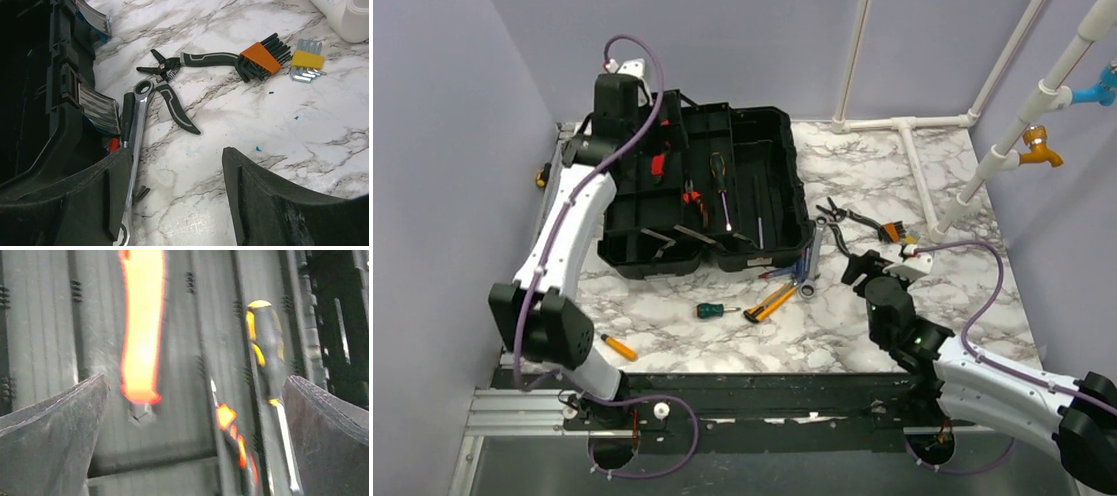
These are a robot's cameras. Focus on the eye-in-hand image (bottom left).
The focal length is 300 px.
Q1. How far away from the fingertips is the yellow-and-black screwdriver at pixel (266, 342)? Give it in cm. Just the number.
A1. 15.7

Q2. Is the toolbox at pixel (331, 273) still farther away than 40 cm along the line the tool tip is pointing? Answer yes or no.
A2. No.

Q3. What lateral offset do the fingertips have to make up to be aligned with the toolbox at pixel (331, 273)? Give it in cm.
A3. 18.1 to the right

